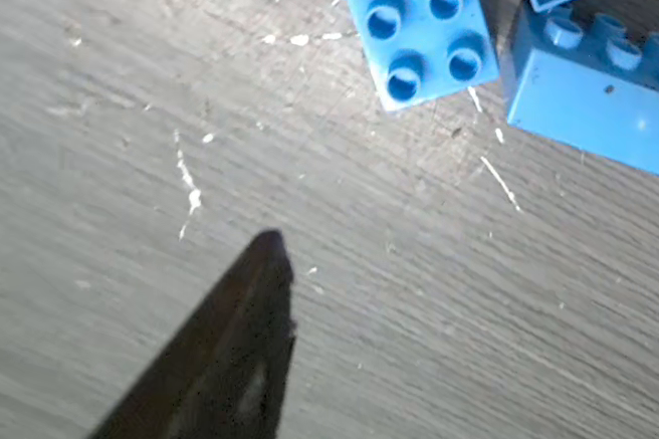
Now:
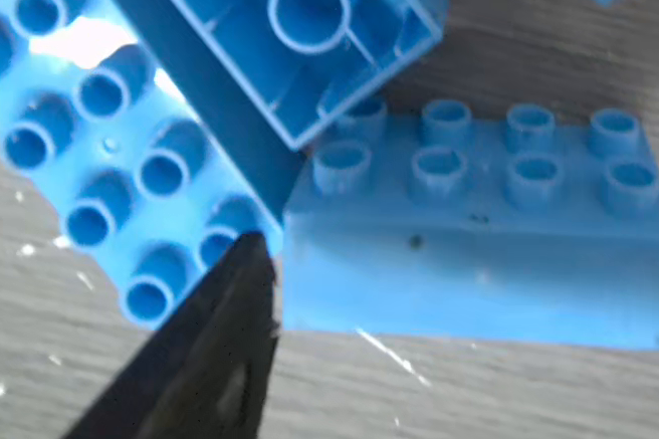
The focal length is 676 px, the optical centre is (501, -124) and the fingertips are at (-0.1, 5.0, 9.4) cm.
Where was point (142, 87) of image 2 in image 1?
out of view
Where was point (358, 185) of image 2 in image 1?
[575, 46]
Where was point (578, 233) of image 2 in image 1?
out of view
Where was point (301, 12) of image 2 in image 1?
out of view
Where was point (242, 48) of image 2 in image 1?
out of view
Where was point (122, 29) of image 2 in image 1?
out of view
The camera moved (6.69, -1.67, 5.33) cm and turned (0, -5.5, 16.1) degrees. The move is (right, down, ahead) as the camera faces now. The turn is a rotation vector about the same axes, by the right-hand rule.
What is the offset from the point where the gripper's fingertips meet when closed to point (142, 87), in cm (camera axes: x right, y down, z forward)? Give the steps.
Same point in image 1: out of view, so can't triangulate
Estimated depth ~ 11.6 cm
Right of the camera ~ -6.2 cm
Down from the camera ~ 3.4 cm
Offset = (right, down, depth) - fingertips = (-6.2, 3.4, 11.6) - (-0.1, 5.0, 9.4) = (-6.1, -1.6, 2.2) cm
Between the fingers? no
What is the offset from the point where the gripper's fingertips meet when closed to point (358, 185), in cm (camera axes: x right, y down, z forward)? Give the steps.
Same point in image 1: (575, 46)
Lens distortion: small
Corrected for the turn = (575, 46) rotated by (0, 5.5, -16.1) degrees = (686, 12)
Parallax in x = 686 - 358 = 328 px
Pixels from centre = 686 - 501 = 185 px
Depth = (focal length * move right - pixels from centre * move ahead) / parallax = (676 * 6.69 - 185 * 5.33) / 328 = (4522.44 - 986.05) / 328 = 3536.39 / 328 = 10.8 cm
Right of the camera ~ -2.3 cm
Down from the camera ~ 4.6 cm
Offset = (right, down, depth) - fingertips = (-2.3, 4.6, 10.8) - (-0.1, 5.0, 9.4) = (-2.2, -0.4, 1.4) cm
Between the fingers? maybe
